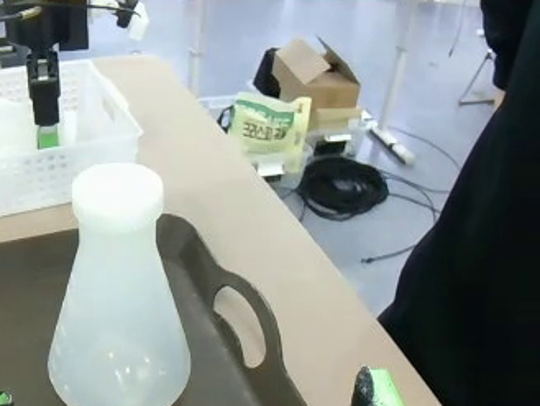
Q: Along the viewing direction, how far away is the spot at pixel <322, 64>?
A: Estimated at 2.29 m.
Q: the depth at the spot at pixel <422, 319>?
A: Depth: 0.58 m.
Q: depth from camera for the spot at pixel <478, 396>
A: Depth: 0.52 m.
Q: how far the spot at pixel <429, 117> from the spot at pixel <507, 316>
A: The distance is about 2.66 m.
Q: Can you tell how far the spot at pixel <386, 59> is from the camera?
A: Around 3.72 m.
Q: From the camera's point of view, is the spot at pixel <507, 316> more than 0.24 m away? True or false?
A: true
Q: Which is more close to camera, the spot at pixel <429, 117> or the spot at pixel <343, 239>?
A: It's the spot at pixel <343, 239>.
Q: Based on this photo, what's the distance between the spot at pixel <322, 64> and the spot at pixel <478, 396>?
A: Straight line: 1.91 m.
